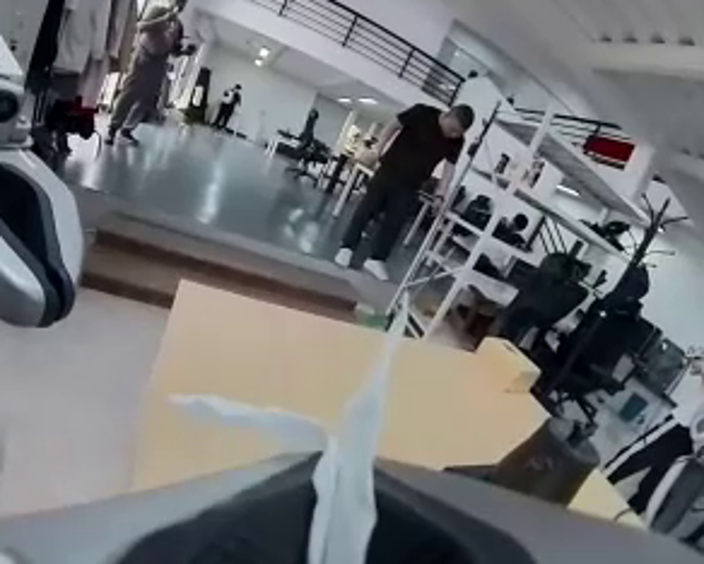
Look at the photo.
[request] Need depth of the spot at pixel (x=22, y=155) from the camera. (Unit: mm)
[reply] Approximately 153 mm.
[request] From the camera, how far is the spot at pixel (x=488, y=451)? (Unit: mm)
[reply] Approximately 677 mm.
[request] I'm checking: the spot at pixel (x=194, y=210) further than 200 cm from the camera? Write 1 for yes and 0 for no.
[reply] 1
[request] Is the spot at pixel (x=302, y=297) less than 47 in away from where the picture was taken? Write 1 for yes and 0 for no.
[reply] 0
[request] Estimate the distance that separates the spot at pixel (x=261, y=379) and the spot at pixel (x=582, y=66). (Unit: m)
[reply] Approximately 3.607 m.
